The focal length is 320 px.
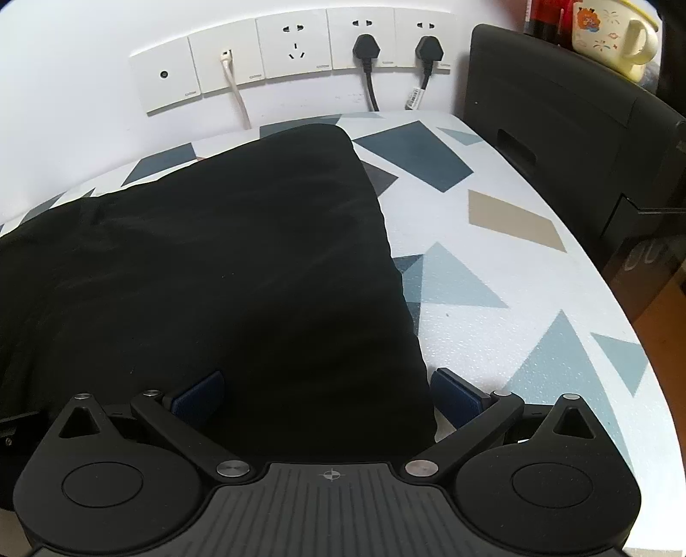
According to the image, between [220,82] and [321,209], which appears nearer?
[321,209]

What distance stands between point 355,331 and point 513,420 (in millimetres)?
71

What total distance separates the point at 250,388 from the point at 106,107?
16.97 inches

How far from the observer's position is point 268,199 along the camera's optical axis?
0.198 metres

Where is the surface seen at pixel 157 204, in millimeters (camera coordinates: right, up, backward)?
(-138, 79, -222)

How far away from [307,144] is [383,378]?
17.5cm

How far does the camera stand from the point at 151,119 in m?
0.325

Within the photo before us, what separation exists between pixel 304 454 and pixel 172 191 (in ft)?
0.721

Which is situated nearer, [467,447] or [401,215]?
[467,447]

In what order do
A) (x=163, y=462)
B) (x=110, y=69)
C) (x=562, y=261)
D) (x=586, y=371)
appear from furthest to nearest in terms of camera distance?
(x=110, y=69)
(x=562, y=261)
(x=586, y=371)
(x=163, y=462)

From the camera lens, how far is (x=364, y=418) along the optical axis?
4.32 inches

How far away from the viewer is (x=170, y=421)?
7.1 cm

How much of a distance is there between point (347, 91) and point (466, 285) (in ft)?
1.021

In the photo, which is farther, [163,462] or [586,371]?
[586,371]

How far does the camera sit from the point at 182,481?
5.0 cm

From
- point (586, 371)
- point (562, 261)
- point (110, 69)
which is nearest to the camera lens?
point (586, 371)

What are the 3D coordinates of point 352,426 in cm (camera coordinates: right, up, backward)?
(0.8, -4.5, -10.9)

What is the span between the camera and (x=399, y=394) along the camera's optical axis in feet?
0.366

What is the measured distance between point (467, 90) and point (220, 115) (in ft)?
1.036

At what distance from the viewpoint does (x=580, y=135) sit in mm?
176

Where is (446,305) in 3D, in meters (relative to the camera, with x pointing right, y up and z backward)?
(0.068, -0.002, -0.176)

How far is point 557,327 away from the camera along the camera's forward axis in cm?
15.9

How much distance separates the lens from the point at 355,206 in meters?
0.177
